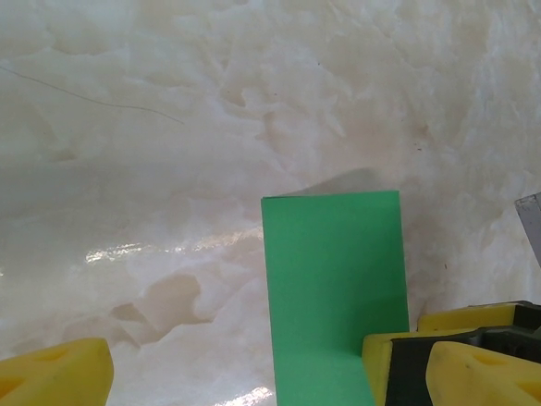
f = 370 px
Input: In this wrist-cam shot, is the green paper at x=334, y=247 right of the fingers? (yes/no)
Output: yes
Input: What's the approach-axis offset to the green paper from the fingertips?
Output: 116 mm
